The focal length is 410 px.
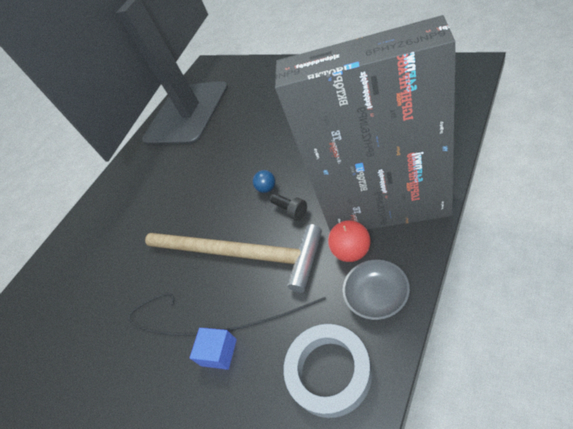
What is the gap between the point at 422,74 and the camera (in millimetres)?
440

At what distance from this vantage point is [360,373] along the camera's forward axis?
512 mm

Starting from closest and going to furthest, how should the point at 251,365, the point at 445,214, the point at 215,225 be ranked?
the point at 251,365
the point at 445,214
the point at 215,225

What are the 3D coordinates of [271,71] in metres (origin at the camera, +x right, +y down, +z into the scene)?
(-0.039, -0.364, 1.037)

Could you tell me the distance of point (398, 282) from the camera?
1.921ft

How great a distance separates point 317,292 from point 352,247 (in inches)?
3.55

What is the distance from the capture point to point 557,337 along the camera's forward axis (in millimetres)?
1059

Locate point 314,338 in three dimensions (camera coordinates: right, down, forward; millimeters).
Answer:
(38, 169, 557)

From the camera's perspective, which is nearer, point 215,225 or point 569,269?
point 215,225

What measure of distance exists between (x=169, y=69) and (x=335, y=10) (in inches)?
71.67

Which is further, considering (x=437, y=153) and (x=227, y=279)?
(x=227, y=279)

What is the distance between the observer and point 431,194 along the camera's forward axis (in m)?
0.594

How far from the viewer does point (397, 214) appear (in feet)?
2.078

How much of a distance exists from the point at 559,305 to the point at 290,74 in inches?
41.47

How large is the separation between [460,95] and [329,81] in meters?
0.451

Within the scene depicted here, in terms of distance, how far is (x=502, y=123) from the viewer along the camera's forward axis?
1535mm

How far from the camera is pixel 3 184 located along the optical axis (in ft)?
7.718
